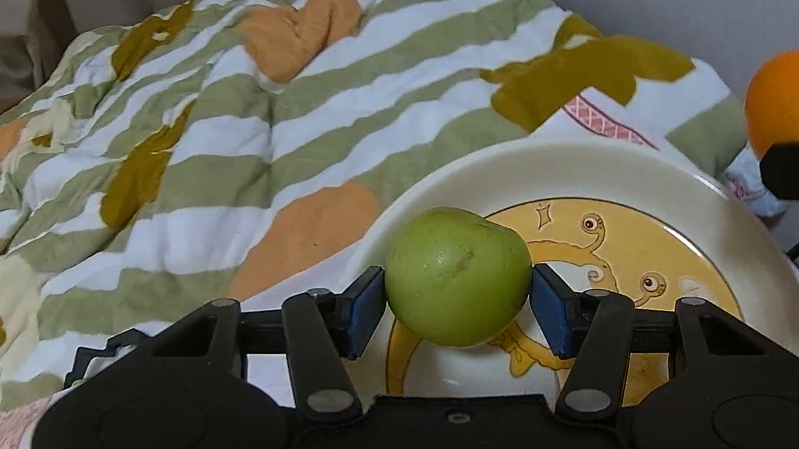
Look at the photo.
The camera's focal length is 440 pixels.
width of the green apple at (458,276):
50mm
